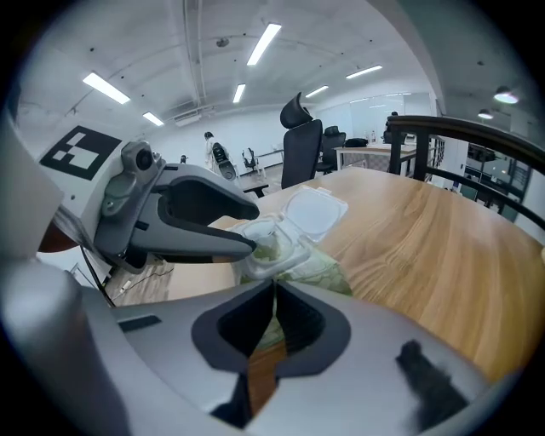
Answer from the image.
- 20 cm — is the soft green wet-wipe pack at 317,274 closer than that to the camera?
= yes
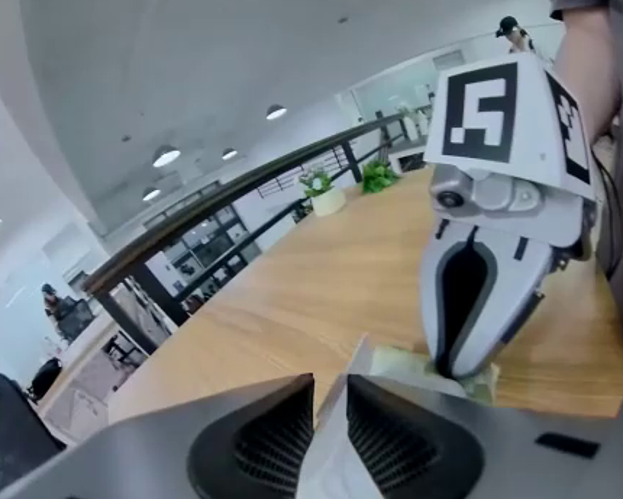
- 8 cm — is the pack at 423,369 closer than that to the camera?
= no
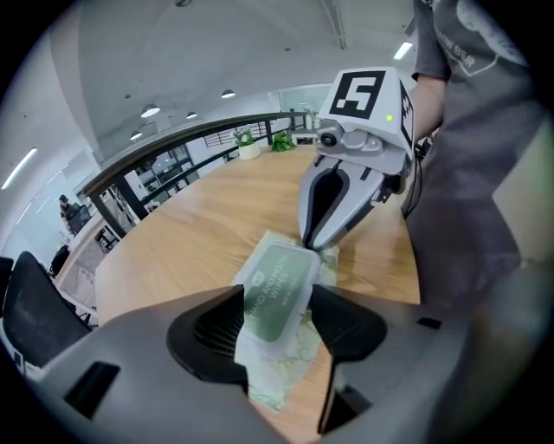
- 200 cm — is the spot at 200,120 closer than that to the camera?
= no
